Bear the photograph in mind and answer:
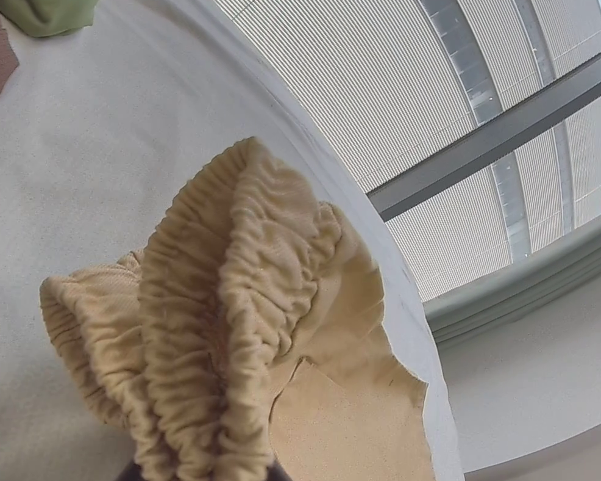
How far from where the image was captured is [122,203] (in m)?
0.131

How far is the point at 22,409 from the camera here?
5.6cm

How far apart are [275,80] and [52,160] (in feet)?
2.557

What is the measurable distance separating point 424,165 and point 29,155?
154.3 centimetres

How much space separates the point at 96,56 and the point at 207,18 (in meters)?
0.470

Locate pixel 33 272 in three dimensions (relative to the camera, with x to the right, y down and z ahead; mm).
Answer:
(-86, 9, 78)

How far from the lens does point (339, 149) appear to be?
1.380 meters

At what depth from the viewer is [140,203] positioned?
0.466ft

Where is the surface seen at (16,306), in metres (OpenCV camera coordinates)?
(-0.084, 0.019, 0.068)

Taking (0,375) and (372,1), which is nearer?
(0,375)

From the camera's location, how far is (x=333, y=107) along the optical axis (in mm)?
1256

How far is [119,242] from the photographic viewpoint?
12.0 cm

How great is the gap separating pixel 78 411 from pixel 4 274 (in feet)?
0.165

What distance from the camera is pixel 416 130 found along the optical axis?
53.64 inches

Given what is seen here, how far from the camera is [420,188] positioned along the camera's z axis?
1.410m

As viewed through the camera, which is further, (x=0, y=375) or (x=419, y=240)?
(x=419, y=240)

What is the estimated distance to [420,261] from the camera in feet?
5.498

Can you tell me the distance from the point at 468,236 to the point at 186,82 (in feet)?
5.396

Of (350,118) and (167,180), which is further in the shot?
(350,118)

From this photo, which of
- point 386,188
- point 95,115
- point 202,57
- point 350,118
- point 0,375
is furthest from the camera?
point 386,188

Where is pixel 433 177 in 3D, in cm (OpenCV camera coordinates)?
(58.7, -27.3, 140.7)

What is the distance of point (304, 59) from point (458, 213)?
96.8cm

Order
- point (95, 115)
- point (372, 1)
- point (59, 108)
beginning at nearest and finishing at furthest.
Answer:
point (59, 108) < point (95, 115) < point (372, 1)
